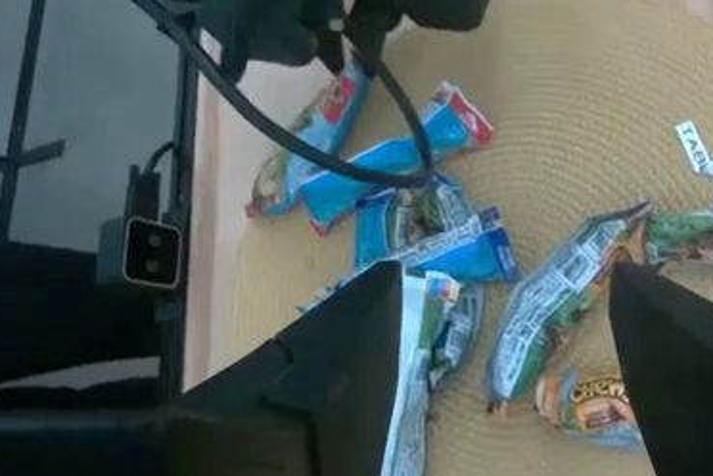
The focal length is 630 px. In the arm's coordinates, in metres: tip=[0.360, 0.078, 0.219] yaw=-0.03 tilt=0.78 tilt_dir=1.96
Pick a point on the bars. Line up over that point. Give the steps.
Bars: pixel (466, 231)
Where the gripper would land: (643, 358)
Error right in the picture ≈ -0.082 m
Error up in the picture ≈ 0.065 m
Picture right, in the arm's axes = (cos(yaw), sin(yaw)) = (cos(-0.03), sin(-0.03)) = (1.000, -0.030)
Picture up, in the arm's axes = (-sin(yaw), cos(yaw)) = (0.030, 1.000)
Move = error right × picture right + error up × picture up = -0.082 × (1.000, -0.030) + 0.065 × (0.030, 1.000) = (-0.080, 0.067) m
New position = tip + move = (0.360, 0.078) + (-0.080, 0.067) = (0.280, 0.145) m
Length of the move = √((-0.080)² + 0.067²) = 0.104 m
Lined up before moving (within 0.02 m)? 0.104 ≥ 0.02, so no
